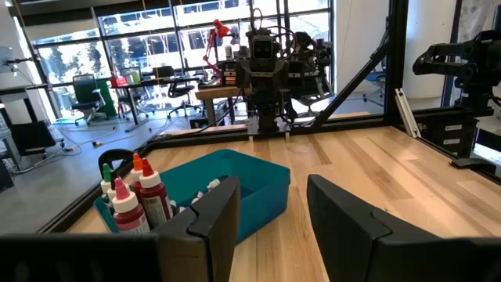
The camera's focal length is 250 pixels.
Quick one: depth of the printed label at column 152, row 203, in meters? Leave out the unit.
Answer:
0.357
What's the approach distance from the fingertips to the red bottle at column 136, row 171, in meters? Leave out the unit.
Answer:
0.244
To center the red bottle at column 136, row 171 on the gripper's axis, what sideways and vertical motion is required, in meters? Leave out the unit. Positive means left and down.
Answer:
+0.184, +0.114
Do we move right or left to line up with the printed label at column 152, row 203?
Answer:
left
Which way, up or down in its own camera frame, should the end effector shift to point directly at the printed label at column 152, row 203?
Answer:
down
